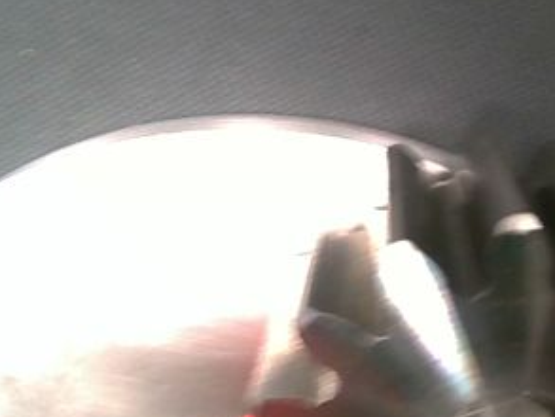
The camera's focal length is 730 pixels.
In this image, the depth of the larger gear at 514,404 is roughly 6.8 cm.
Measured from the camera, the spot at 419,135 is 9.4 cm away.
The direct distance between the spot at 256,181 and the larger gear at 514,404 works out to 4.3 cm.
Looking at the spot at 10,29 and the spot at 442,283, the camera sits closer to the spot at 442,283.
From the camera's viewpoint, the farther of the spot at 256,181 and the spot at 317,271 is the spot at 256,181.
